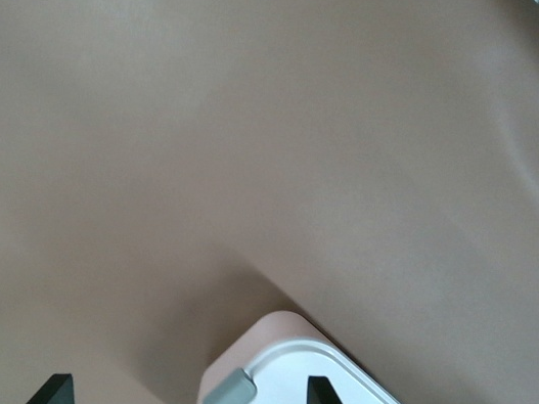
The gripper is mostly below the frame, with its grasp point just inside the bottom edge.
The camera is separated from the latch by 43.2 cm.
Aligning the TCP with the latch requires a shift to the right.
